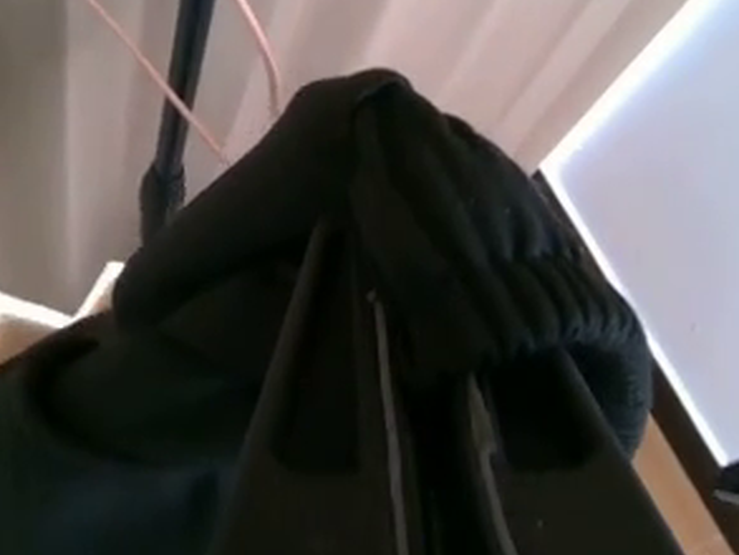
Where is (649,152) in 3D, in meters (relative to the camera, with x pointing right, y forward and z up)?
(0.523, 1.563, 0.235)

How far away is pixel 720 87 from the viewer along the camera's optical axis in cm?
139.3

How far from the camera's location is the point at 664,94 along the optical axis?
1.50 meters

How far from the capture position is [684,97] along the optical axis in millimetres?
1460

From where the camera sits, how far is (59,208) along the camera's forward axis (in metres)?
1.05

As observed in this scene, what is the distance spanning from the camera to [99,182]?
1119 mm

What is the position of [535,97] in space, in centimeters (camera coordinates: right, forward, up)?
(30.1, 150.6, 32.8)

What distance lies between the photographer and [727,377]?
1548 mm

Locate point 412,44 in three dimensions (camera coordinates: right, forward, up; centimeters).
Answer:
(5.8, 112.8, 32.0)

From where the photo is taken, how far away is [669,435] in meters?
1.68

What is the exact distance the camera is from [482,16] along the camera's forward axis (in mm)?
1158

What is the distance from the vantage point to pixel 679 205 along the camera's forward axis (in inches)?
60.46
